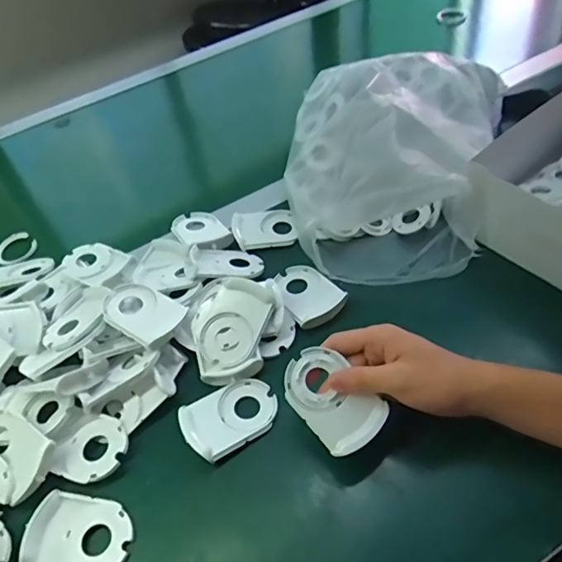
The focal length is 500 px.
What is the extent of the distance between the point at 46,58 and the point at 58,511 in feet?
6.319

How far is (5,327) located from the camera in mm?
518

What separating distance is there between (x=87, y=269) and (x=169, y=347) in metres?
0.157

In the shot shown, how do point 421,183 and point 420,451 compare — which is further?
point 421,183

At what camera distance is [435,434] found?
1.361 feet

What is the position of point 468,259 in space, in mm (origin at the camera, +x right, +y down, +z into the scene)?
(193, -22, 515)

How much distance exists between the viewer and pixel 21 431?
43.6 centimetres

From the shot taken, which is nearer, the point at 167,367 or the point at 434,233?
the point at 167,367

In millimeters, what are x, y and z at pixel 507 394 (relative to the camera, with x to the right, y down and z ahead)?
(167, 84, 367)

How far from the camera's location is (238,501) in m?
0.403

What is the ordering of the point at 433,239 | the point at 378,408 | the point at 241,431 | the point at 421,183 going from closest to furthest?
the point at 378,408 < the point at 241,431 < the point at 421,183 < the point at 433,239

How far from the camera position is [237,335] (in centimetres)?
47.7

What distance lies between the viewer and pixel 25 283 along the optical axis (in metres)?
0.583

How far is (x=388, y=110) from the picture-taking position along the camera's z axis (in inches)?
20.27

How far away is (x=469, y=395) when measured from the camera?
36.9 centimetres

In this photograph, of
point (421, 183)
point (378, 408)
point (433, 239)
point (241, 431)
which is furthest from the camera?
point (433, 239)

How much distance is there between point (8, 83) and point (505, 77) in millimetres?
1915

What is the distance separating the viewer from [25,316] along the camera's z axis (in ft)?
1.715

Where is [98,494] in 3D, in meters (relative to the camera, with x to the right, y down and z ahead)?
(-0.151, 0.177, 0.413)

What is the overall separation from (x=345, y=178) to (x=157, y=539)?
0.397 meters

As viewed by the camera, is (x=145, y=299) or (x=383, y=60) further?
(x=383, y=60)

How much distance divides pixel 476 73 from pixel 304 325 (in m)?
0.378

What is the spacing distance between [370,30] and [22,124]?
143.9 cm
